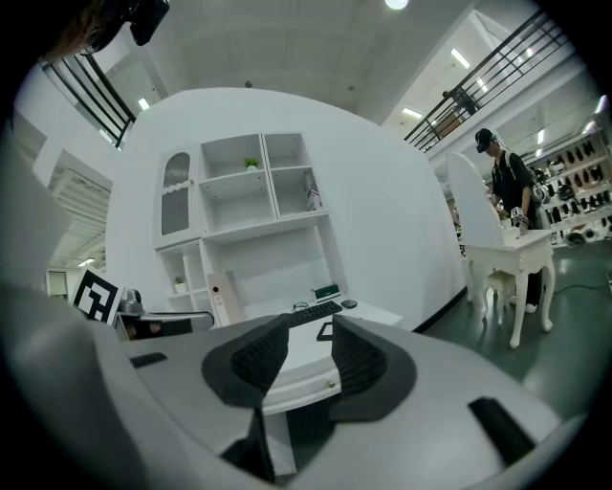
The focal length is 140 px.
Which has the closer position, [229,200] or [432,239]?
[229,200]

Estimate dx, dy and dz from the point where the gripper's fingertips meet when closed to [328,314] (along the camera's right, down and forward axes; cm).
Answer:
(9.7, 27.2, 52.3)

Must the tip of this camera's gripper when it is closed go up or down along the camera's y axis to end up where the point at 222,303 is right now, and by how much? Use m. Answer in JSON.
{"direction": "down", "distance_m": 0.230}

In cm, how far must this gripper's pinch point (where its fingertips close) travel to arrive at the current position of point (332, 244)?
76.3

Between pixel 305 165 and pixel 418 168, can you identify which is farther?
pixel 418 168

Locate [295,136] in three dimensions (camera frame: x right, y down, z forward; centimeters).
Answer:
(-9.2, -76.2, 87.9)

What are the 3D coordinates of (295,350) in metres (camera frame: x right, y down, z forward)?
(-0.042, 0.345, 0.406)

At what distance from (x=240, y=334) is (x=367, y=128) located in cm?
206.0

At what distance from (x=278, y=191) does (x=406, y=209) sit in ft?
4.057

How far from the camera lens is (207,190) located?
2.470 feet

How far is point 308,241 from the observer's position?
3.419 feet

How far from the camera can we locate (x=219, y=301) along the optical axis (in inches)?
23.52

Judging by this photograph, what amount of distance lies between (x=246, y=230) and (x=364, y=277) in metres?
0.901

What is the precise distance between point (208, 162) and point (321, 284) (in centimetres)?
122.4

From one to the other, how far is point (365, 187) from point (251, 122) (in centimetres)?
120.7

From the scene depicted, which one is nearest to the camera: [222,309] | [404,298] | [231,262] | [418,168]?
[222,309]

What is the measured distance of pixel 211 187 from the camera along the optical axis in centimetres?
73.2

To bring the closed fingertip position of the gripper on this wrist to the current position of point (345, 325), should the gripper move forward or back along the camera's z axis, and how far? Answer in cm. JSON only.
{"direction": "back", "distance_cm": 2.0}

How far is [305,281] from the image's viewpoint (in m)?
0.997

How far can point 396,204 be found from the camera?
49.11 inches

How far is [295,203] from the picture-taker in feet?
3.364

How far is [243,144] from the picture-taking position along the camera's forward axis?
83.3 centimetres

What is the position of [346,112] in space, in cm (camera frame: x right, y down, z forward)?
(45.1, -158.7, 135.2)

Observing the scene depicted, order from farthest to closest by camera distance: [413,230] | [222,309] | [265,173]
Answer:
[413,230] > [265,173] > [222,309]

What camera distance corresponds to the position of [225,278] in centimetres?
69.6

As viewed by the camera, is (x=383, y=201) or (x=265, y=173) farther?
(x=383, y=201)

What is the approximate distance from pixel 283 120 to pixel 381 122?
4372mm
